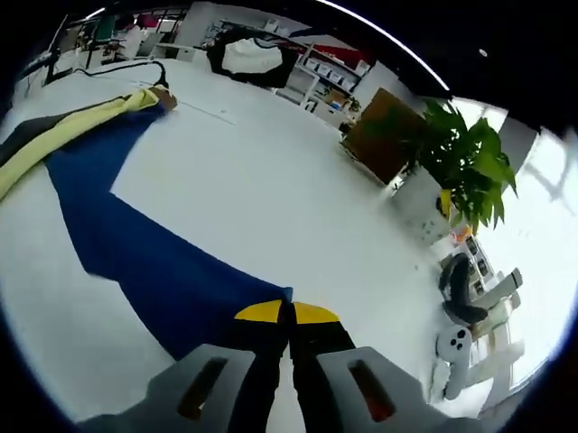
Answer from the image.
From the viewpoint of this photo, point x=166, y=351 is 6.6 cm away.
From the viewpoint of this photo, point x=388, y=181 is 54.6 cm away.
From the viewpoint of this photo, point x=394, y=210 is 40.8 cm away.
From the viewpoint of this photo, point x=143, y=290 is 7.8 cm away.
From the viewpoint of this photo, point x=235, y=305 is 10.3 cm away.
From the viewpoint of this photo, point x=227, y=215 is 15.3 cm away.
